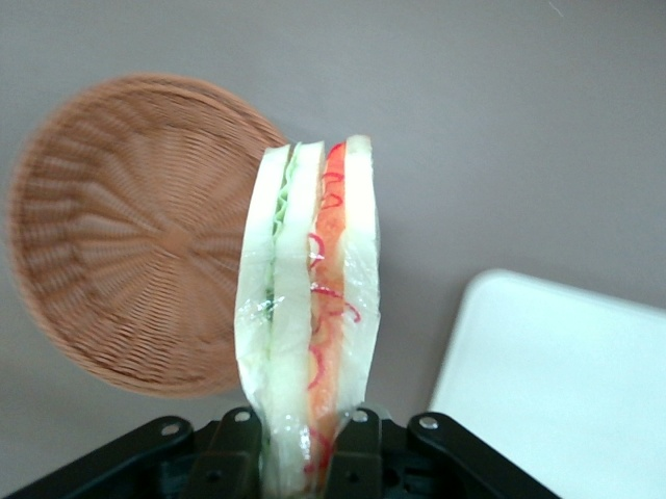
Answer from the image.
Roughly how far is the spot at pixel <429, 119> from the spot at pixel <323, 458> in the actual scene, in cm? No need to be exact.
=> 35 cm.
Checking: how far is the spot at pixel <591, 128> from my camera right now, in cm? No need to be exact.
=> 38 cm.
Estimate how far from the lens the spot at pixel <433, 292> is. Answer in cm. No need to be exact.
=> 41 cm.
